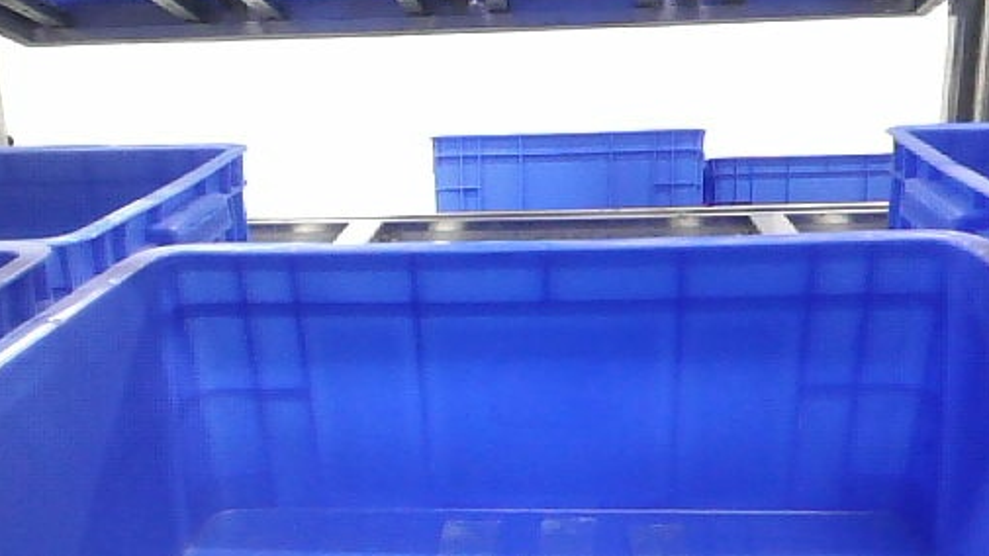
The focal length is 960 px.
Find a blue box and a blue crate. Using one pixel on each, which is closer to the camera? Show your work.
Blue box: at (181, 529), depth ≈ 53.1 cm
Blue crate: at (557, 169), depth ≈ 153.9 cm
Depths: 53.1 < 153.9
Answer: blue box
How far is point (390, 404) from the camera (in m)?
0.537
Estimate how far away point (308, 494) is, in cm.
56.5
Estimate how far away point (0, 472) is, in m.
0.366
